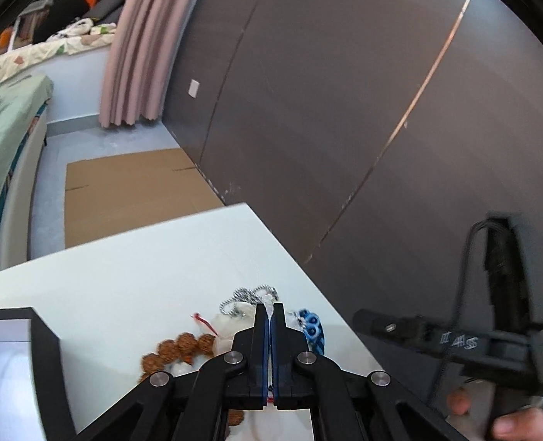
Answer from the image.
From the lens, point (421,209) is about 457 mm away.
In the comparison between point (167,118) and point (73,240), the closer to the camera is point (73,240).
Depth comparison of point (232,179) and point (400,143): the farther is point (232,179).
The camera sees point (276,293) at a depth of 245 mm.
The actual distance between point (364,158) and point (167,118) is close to 1329 mm.
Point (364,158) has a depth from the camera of 544 mm.
